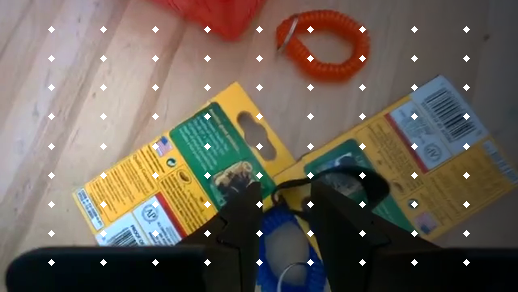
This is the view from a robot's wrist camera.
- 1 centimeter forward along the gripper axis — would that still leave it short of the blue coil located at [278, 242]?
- Yes
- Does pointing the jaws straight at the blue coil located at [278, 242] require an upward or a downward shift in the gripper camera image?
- Down
